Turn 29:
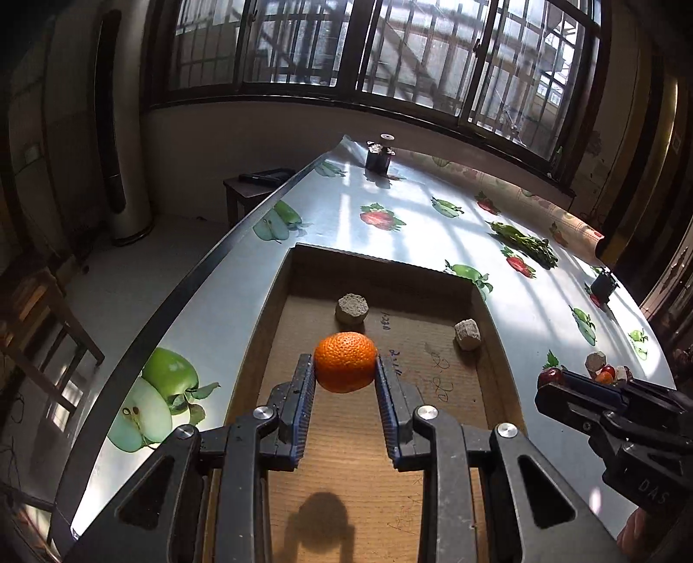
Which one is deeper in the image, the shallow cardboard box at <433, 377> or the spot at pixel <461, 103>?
the spot at pixel <461, 103>
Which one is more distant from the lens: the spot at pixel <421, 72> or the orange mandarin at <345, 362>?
the spot at pixel <421, 72>
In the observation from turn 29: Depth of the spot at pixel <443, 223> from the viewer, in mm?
449 millimetres
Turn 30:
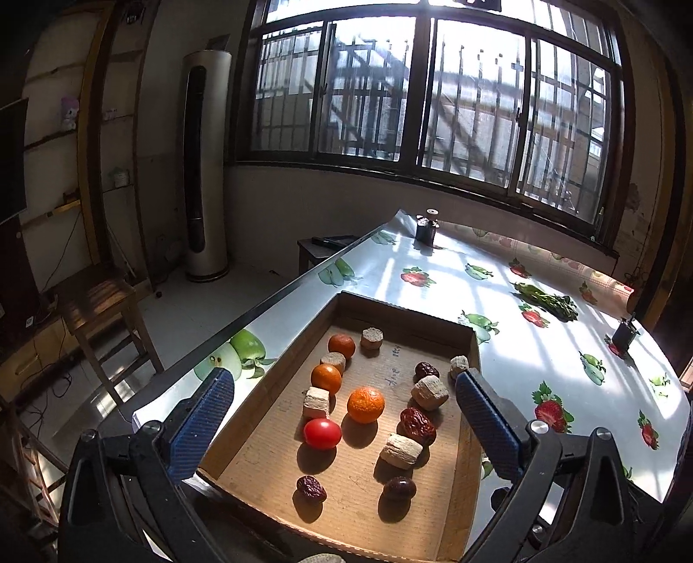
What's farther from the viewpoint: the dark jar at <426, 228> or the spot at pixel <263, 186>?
the spot at pixel <263, 186>
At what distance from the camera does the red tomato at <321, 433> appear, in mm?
199 millimetres
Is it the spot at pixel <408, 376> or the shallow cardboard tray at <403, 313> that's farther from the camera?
the shallow cardboard tray at <403, 313>
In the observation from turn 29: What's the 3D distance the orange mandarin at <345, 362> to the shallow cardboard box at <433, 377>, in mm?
134 millimetres
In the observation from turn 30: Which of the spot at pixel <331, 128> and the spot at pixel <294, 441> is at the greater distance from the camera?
the spot at pixel <331, 128>
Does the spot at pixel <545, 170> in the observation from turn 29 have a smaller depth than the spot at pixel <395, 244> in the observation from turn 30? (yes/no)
no
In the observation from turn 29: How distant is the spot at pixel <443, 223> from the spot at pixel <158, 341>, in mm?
457 millimetres
